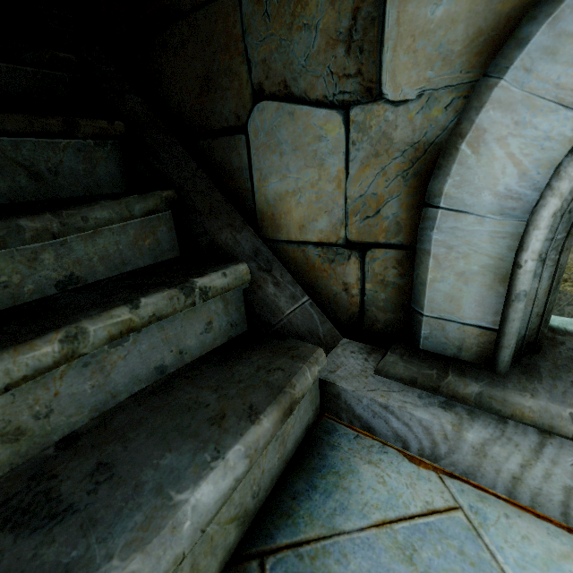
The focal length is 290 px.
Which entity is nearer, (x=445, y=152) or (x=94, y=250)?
(x=445, y=152)

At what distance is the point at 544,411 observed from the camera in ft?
2.45

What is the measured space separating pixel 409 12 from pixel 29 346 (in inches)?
49.0

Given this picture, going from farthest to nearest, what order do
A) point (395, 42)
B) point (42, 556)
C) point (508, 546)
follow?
point (395, 42) → point (508, 546) → point (42, 556)

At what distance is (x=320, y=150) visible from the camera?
1.05m

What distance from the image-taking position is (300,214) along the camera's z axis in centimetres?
120

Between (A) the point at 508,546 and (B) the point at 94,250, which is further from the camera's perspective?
(B) the point at 94,250

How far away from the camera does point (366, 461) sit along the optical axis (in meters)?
0.85

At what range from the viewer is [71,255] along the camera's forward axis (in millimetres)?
902

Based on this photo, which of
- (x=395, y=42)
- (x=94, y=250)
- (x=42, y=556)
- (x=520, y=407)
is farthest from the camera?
(x=94, y=250)

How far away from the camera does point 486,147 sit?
744 millimetres

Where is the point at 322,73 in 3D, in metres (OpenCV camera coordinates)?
(0.12, -0.71, 0.96)

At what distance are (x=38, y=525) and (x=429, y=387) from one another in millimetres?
961

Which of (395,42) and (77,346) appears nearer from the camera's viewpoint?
(77,346)

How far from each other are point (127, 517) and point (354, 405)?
658mm

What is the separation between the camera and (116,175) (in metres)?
1.22

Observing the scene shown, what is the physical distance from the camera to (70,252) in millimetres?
899

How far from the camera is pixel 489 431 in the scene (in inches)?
29.2

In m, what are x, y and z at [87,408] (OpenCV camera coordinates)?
(-0.50, 0.31, 0.72)

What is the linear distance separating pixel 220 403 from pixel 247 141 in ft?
3.42

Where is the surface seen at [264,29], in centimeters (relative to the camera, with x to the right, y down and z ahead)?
(-8, -92, 103)

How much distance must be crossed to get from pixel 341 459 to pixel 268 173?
1093 mm

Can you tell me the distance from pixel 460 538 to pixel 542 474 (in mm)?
240
